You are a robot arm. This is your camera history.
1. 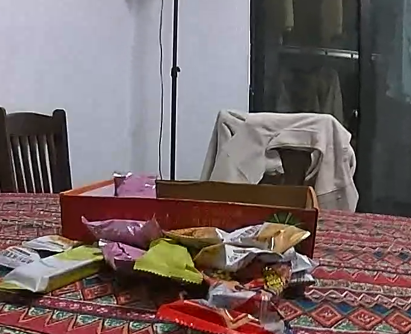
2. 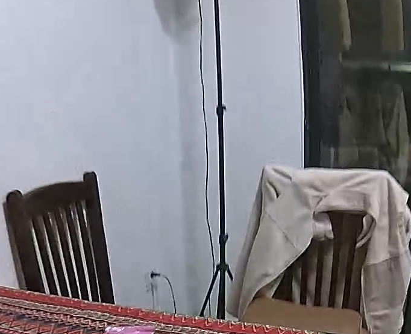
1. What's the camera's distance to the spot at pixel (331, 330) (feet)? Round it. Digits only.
4
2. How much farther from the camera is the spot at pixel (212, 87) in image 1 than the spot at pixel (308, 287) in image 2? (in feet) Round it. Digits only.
3
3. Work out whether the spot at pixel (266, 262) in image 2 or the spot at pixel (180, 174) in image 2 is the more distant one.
spot at pixel (180, 174) in image 2
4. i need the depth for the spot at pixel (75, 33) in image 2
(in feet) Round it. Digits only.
5
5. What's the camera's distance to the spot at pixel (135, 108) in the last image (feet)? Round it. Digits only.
6
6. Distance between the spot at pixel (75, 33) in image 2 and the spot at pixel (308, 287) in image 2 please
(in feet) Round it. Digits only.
4
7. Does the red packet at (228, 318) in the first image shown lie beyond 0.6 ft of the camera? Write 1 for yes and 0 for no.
1
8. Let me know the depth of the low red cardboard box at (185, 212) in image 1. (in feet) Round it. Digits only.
2
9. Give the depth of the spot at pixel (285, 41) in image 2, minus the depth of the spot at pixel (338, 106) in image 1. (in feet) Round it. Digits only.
-1
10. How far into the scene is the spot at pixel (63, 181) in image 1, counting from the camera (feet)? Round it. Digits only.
5
